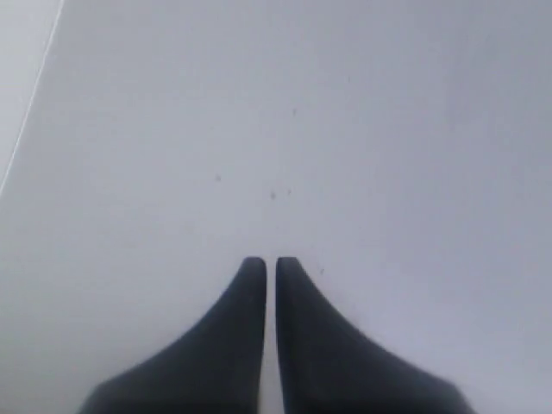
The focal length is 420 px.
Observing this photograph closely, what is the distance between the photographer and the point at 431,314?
0.48 metres

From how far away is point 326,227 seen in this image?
50.0 cm

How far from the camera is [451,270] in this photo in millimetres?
484

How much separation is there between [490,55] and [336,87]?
193 millimetres

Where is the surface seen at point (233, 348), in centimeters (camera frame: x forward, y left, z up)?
(6.8, 0.7, -2.6)

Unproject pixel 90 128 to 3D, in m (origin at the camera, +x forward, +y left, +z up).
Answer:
(0.543, 0.233, 0.075)

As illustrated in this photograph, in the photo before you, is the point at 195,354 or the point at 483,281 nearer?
the point at 195,354

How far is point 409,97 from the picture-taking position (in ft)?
1.73

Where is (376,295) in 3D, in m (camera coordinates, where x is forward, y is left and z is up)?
(0.484, -0.116, -0.122)

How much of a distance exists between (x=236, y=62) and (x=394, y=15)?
212mm

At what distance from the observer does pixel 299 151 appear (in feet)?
1.71

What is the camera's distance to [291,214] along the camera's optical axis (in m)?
0.51

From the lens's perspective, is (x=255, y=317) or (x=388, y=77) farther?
(x=388, y=77)

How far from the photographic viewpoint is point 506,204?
0.49 metres

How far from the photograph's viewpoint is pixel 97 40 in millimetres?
568

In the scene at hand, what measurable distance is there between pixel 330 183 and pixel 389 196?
71mm

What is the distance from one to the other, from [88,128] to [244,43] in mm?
228

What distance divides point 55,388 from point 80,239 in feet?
0.53

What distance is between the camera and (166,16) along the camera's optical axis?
0.57 metres

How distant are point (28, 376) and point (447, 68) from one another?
1.983 ft

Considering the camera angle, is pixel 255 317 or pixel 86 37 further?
pixel 86 37
